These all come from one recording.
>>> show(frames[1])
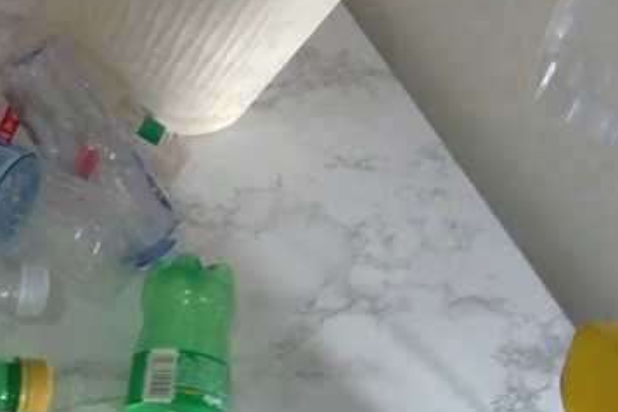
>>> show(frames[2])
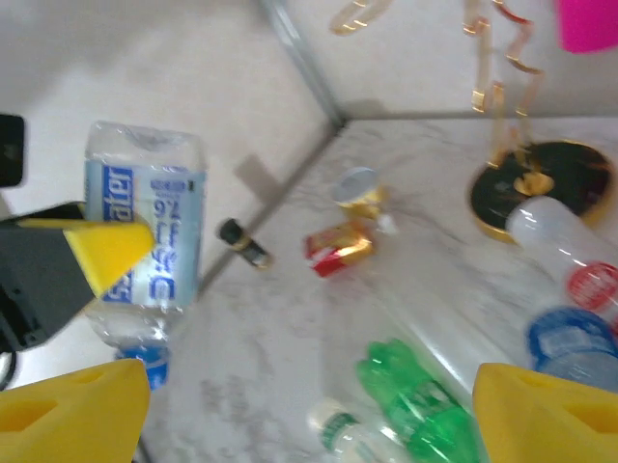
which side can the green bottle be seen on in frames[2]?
right
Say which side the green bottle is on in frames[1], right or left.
left
